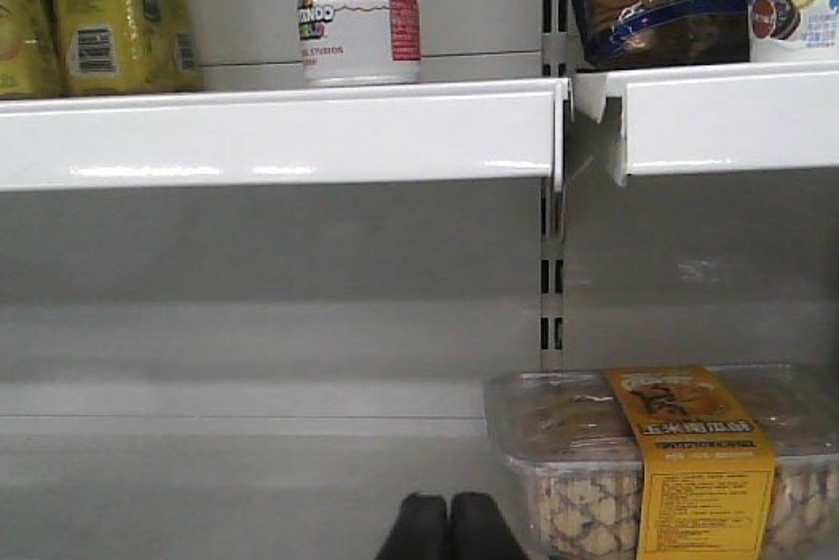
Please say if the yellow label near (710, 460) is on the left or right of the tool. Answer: right
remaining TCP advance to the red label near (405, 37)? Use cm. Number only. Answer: 26.3
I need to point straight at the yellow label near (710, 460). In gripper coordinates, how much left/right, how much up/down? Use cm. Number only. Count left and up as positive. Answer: -15.2, -14.6
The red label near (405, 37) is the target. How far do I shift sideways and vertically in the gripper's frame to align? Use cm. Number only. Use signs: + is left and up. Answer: +1.4, +7.5
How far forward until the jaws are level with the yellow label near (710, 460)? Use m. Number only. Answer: 0.292
